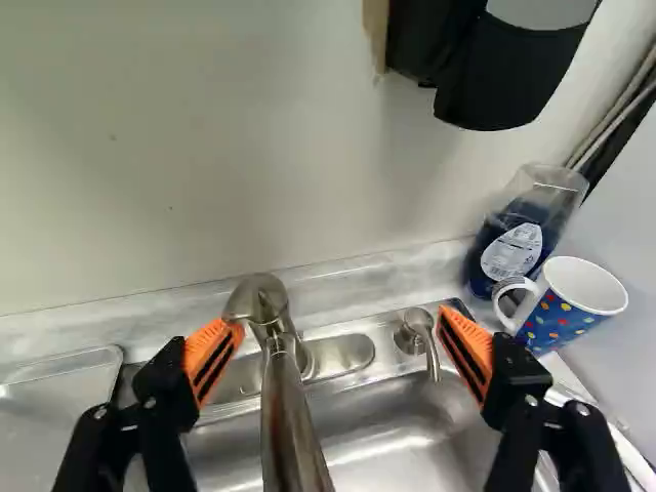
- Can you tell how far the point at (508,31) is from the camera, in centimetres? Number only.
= 13.8
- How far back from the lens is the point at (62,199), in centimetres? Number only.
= 23.6
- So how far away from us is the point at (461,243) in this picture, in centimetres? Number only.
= 41.3
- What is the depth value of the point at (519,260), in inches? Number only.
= 13.3
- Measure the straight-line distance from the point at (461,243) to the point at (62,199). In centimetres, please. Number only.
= 51.7
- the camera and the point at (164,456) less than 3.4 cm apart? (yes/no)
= No.
